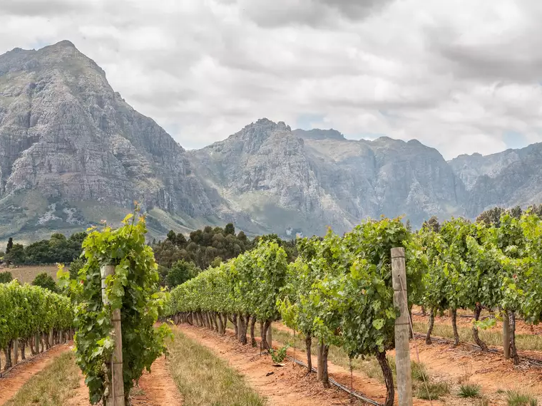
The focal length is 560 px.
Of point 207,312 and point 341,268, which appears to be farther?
point 207,312

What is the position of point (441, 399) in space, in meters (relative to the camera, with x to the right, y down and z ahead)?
(4.62, 5.34, 15.12)

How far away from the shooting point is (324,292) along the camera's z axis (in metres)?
14.7

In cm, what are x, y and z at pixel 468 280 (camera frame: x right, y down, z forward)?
(754, 299, 2127)

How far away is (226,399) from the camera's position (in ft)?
53.1

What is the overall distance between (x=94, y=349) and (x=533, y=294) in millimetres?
11565

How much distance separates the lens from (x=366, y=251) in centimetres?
1398

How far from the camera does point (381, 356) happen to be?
44.0 ft

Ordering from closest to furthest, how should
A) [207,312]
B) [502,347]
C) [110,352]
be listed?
[110,352]
[502,347]
[207,312]

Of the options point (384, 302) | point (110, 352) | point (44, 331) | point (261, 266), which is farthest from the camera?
point (44, 331)

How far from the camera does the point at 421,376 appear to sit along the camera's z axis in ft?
58.9

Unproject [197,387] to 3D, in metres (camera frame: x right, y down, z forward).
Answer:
(-2.47, 6.23, 18.79)

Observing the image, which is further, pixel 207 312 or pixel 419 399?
pixel 207 312

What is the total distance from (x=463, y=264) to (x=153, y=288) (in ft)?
42.8

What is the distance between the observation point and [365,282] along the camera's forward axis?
13.0 m

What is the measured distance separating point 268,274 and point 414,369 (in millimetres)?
10376

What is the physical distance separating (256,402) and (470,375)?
7.19 metres

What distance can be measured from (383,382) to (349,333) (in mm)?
5270

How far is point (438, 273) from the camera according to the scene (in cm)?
2374

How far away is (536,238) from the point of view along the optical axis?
15677 mm

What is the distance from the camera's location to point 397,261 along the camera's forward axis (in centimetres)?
1099

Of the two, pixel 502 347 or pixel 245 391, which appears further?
pixel 502 347

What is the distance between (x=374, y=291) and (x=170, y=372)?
14421mm
